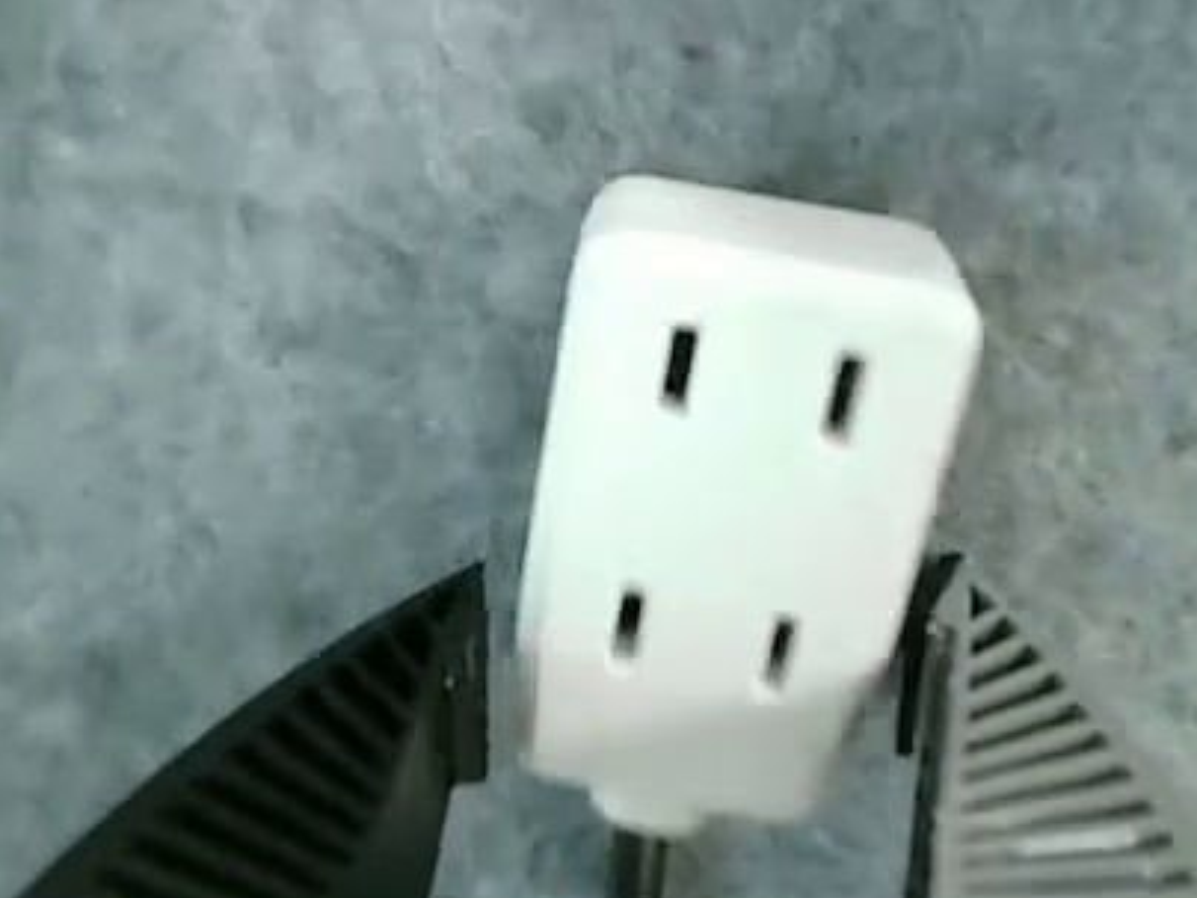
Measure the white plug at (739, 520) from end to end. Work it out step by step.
Actual size ≈ 5.6 cm
Edge pixels: (688, 831), (793, 203)
Size in pixels = sqrt((793 - 688)^2 + (831 - 203)^2) = 637 px
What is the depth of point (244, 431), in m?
0.129
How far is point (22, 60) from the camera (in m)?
0.122
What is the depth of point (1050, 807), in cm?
9.2
